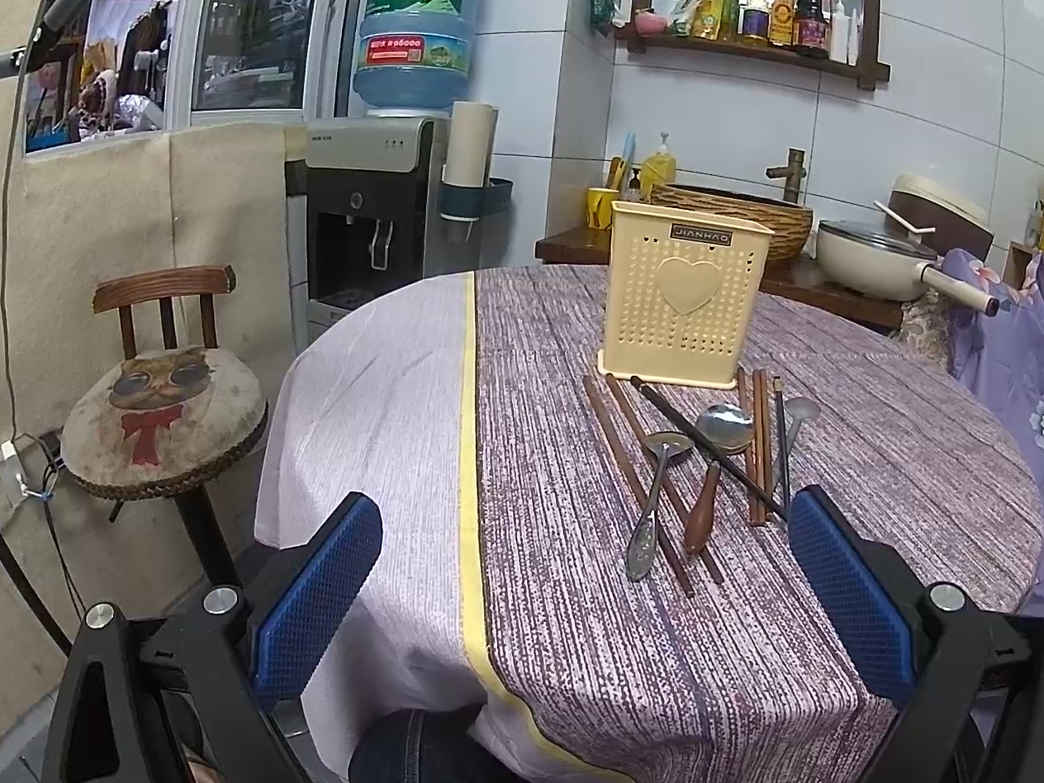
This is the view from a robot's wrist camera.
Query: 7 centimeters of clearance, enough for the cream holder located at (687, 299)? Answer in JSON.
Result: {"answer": false}
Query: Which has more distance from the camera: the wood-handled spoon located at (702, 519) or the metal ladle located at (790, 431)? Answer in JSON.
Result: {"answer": "metal ladle"}
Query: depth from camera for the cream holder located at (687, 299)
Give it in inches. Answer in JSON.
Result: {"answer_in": 17.2}
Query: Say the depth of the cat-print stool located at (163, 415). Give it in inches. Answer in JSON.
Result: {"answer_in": 18.1}
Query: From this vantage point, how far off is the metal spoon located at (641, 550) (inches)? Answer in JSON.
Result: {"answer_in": 10.1}
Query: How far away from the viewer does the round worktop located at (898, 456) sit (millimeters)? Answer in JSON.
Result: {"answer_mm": 372}
